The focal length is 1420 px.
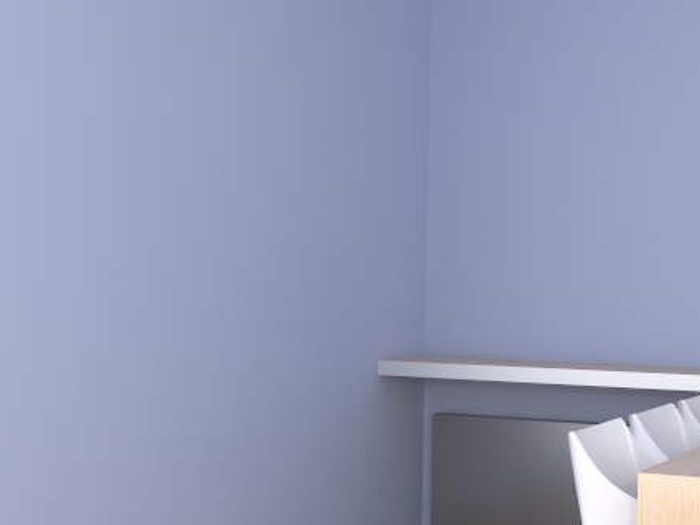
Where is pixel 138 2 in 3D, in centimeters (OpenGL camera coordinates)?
(-65, 81, -453)

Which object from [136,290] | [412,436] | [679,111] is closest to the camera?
[136,290]

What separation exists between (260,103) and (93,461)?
1501 mm

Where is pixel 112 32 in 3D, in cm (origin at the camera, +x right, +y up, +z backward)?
(-71, 69, -442)

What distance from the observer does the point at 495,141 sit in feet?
20.5

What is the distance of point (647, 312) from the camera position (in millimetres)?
5908

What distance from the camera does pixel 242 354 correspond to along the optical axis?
507 centimetres

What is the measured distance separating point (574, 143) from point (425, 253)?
2.76 ft

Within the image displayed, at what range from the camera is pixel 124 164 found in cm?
447

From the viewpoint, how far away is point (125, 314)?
14.7ft

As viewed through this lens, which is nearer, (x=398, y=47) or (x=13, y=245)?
(x=13, y=245)

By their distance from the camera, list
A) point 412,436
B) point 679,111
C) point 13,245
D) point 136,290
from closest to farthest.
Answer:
point 13,245
point 136,290
point 679,111
point 412,436

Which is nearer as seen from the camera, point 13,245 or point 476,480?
point 13,245

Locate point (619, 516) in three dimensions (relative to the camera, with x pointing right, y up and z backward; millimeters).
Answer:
(716, -675, -3712)

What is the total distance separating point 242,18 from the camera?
5.06m

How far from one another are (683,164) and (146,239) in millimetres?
2416

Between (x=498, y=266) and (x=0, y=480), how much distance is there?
2.83 m

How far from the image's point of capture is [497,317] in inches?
245

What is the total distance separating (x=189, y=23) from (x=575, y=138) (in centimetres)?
199

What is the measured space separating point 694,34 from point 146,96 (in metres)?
2.45

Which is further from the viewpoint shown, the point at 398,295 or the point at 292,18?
the point at 398,295

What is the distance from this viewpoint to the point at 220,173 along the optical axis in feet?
16.2

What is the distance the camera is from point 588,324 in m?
6.03
